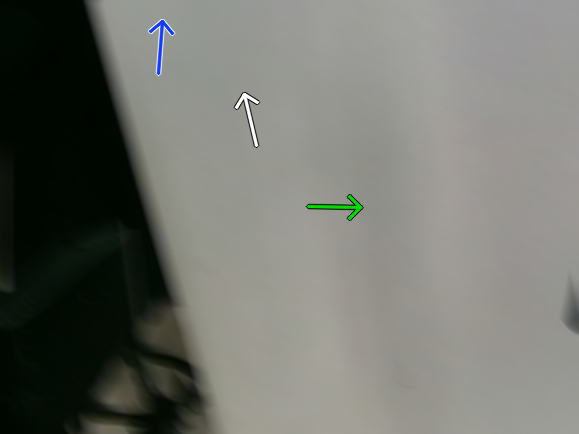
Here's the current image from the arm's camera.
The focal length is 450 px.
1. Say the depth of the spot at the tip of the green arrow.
0.200 metres
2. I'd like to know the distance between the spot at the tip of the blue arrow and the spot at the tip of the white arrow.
0.049 metres
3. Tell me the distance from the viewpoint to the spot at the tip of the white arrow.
0.201 metres
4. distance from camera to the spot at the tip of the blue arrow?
0.202 metres
